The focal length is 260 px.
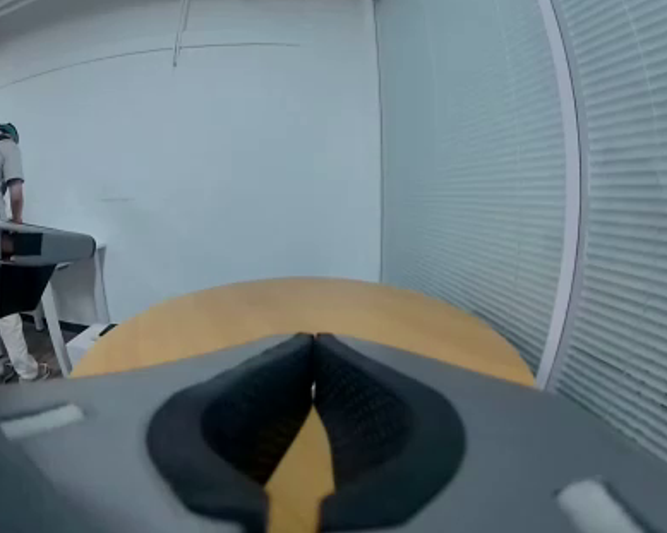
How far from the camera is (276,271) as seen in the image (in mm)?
1743

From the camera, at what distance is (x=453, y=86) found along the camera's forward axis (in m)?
0.72

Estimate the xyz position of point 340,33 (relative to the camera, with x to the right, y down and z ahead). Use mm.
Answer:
(79, -1635, 1389)

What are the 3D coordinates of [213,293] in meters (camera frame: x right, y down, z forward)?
(-0.430, 0.110, 0.896)

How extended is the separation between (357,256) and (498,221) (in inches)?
43.78

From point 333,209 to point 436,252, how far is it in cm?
85.9

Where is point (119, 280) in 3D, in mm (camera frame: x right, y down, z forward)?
(-1568, 166, 1592)

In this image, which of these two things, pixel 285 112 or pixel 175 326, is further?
pixel 285 112

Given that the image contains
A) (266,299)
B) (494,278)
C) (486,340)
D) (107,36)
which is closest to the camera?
(486,340)

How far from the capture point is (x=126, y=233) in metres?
1.52

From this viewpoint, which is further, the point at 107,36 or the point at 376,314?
the point at 107,36

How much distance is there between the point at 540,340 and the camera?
55.1cm

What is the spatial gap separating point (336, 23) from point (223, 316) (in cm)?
201.9

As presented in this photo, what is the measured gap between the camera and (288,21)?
1321 mm

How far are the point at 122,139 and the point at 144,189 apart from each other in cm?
41.4

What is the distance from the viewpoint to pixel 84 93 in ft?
3.81

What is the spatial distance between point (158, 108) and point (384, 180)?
5.268 feet

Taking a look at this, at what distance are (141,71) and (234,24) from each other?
76.4 cm

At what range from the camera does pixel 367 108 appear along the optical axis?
1464 millimetres

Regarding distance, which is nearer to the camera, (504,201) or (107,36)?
(504,201)

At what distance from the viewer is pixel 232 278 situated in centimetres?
171.7

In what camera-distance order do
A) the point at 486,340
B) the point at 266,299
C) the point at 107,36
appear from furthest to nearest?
the point at 107,36 → the point at 266,299 → the point at 486,340

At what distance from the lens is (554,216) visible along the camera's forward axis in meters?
0.49
